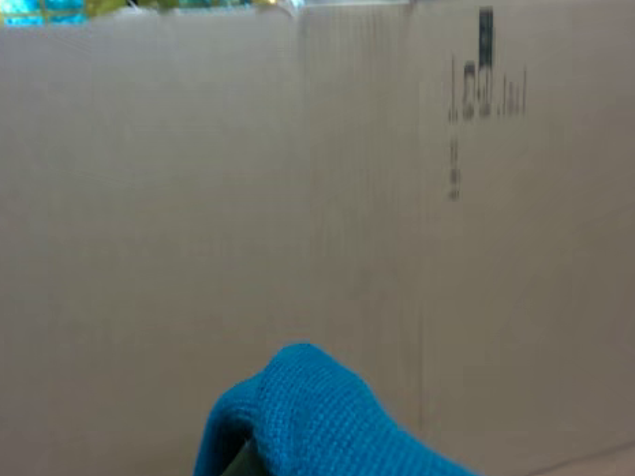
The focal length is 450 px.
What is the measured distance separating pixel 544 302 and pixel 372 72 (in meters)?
0.422

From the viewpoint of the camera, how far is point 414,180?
0.549 m

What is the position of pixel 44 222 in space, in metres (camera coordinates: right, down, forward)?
(-0.273, -0.015, 0.438)

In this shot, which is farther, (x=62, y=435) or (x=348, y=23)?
(x=62, y=435)

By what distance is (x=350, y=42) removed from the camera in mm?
480

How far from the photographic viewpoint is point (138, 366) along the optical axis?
1.680 feet

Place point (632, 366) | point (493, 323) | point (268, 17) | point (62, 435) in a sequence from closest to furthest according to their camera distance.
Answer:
1. point (268, 17)
2. point (62, 435)
3. point (493, 323)
4. point (632, 366)

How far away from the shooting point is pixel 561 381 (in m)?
0.708

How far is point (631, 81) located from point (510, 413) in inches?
20.31

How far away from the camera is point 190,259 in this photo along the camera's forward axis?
1.610 feet

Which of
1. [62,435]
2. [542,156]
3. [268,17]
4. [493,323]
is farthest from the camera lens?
[493,323]

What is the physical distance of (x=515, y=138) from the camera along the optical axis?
576mm

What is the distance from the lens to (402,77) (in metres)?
0.510

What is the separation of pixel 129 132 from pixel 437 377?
0.518 metres

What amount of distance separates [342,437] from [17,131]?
1.520ft

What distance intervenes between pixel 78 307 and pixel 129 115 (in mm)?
213

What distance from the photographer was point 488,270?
61.5 cm

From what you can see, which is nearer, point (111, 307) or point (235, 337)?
point (111, 307)

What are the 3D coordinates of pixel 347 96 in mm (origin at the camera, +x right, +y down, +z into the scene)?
(33, -157, 493)

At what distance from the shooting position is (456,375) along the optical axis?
0.653 m

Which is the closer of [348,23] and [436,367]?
[348,23]

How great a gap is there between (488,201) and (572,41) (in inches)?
8.85

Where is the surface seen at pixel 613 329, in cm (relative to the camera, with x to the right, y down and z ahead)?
(47.2, 14.6, 70.6)
